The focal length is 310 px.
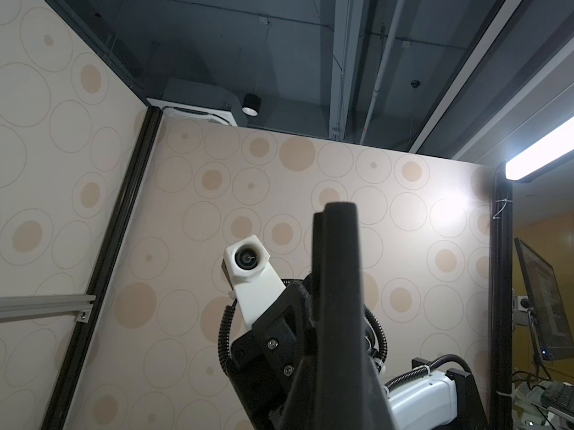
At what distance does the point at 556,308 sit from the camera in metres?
0.68

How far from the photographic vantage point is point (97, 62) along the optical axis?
0.75 metres

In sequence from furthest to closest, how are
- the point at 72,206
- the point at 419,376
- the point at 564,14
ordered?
1. the point at 564,14
2. the point at 72,206
3. the point at 419,376

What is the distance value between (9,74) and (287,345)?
2.211ft

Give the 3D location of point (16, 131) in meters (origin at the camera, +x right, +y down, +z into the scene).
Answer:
(-0.476, -0.143, 0.627)

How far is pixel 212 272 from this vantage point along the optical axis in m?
0.86

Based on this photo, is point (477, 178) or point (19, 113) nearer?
point (19, 113)

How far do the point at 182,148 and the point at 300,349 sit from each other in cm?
84.8

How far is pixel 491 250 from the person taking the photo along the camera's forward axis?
2.504ft

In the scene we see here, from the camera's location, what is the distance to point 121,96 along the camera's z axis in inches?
33.38

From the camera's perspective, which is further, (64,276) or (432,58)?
(432,58)

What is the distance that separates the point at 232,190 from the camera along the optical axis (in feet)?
2.94

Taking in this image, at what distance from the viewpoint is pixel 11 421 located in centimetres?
73.8

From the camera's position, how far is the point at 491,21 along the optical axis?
1.59 m

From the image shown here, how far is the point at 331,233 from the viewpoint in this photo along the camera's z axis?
86mm

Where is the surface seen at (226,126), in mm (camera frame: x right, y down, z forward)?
(-171, -247, 941)

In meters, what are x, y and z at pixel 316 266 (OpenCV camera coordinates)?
(0.010, 0.015, 0.101)

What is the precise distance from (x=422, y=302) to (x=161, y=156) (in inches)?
32.36

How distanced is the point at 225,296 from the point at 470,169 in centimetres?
75.7

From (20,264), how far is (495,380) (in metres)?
1.05

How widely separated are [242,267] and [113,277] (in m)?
0.73

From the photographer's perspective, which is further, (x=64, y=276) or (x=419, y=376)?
(x=64, y=276)

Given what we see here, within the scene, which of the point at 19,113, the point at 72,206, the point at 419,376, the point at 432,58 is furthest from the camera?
the point at 432,58
